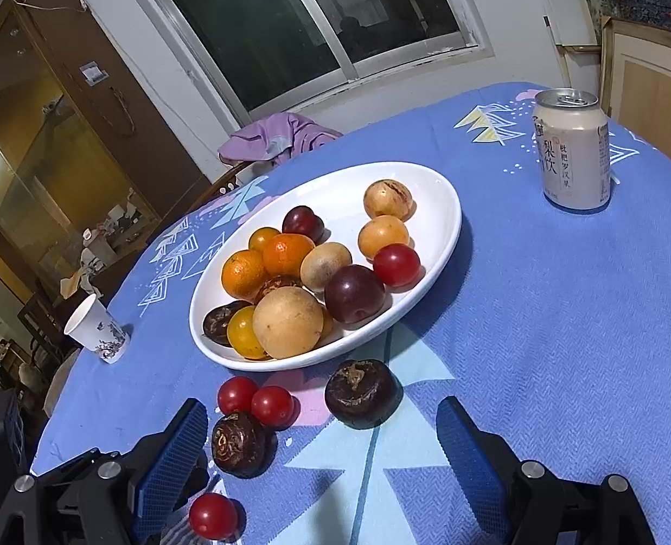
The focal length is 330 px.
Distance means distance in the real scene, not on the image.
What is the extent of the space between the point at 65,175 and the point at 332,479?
5.658ft

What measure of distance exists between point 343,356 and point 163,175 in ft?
4.362

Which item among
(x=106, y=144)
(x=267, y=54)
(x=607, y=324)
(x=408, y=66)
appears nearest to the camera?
(x=607, y=324)

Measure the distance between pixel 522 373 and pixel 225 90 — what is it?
159.7 cm

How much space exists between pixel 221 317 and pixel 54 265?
1.948 meters

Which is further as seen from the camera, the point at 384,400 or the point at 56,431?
the point at 56,431

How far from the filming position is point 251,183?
60.6cm

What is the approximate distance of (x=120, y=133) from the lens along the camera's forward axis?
102.2 cm

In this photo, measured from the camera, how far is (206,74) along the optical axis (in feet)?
4.100

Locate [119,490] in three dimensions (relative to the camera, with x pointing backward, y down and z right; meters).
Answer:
(-0.055, 0.051, -0.053)

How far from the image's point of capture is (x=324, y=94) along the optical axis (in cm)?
129.0

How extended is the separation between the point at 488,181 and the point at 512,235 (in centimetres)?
8.8

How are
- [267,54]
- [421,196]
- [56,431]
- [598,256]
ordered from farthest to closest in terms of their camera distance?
1. [267,54]
2. [56,431]
3. [421,196]
4. [598,256]

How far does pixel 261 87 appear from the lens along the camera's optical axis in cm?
134.0

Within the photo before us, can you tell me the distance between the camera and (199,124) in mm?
1314

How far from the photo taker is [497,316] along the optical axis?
19.0cm

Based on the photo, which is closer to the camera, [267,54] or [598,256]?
[598,256]

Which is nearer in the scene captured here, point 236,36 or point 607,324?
point 607,324

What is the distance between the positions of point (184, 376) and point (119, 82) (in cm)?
140.3

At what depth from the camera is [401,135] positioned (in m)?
0.463

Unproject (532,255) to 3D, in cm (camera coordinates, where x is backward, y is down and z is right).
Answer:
(-21.0, -1.6, 14.1)

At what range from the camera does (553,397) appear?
0.136 m

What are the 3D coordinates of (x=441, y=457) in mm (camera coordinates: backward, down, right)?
(-142, 90, 54)
